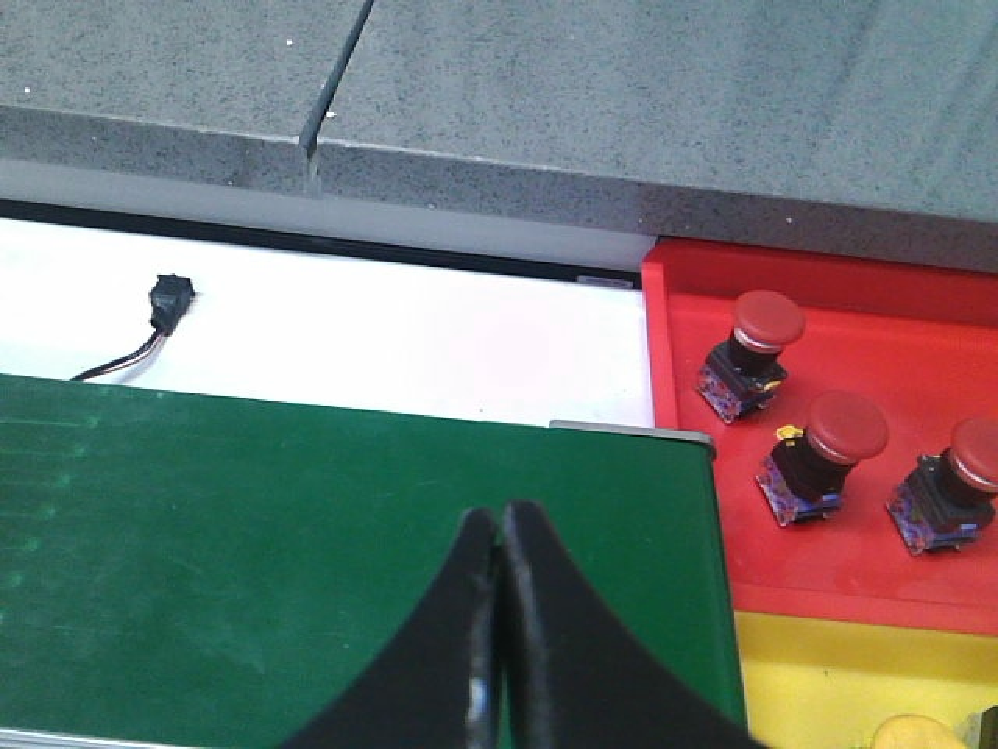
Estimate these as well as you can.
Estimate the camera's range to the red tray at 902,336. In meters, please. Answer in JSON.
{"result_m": 0.512}
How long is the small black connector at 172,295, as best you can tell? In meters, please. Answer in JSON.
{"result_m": 0.037}
